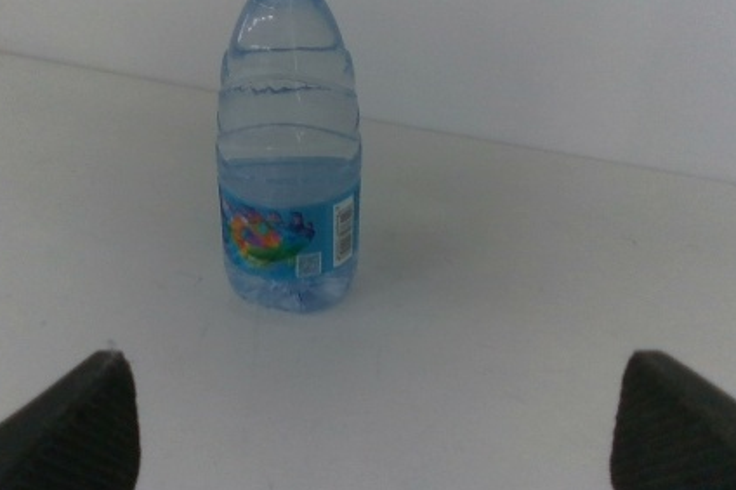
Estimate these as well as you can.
Along the line the hand is pointing, how far ahead of the fingertips does the bottle at pixel x=287, y=143 lie? Answer: Looking down the gripper's axis, the fingertips are behind the bottle at pixel x=287, y=143 by 8.3 in.
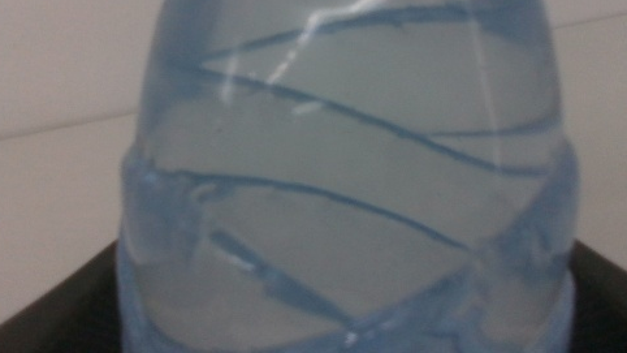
Along the line the hand is pointing, how far ahead of the fingertips does the bottle lie? Answer: Looking down the gripper's axis, the fingertips are behind the bottle by 4.9 in.
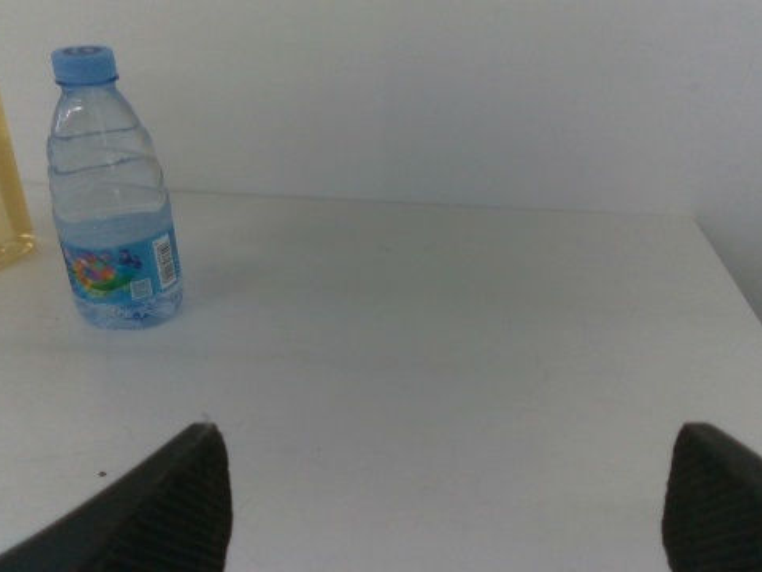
Along the line the hand is pointing, how far ahead of the fingertips does the bottle at pixel x=105, y=177 lie? Answer: Looking down the gripper's axis, the fingertips are behind the bottle at pixel x=105, y=177 by 11.6 in.
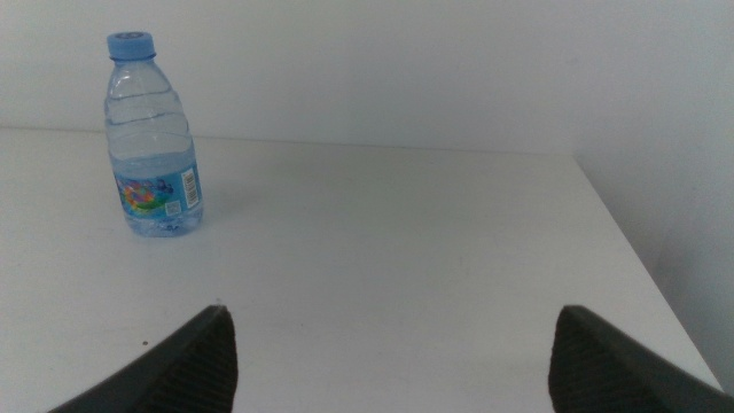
Along the line the hand is pointing, how far ahead of the fingertips does the bottle lie? Answer: Looking down the gripper's axis, the fingertips are behind the bottle by 11.5 in.
